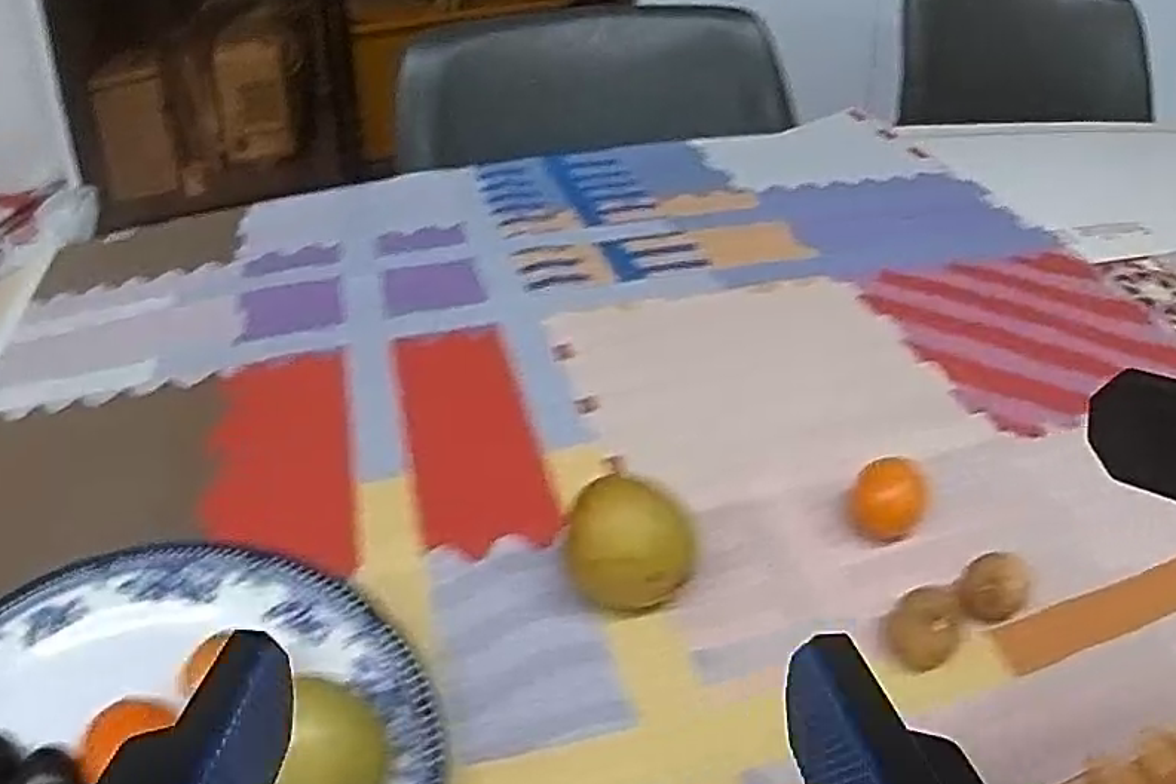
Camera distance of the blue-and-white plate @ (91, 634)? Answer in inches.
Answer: I'd say 12.6 in.
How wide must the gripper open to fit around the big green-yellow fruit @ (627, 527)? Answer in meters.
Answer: Roughly 0.049 m.
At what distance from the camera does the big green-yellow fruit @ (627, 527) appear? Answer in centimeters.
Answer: I'd estimate 30.9 cm.
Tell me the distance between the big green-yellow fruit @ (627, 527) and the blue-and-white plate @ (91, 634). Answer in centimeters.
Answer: Best guess: 21.1 cm.
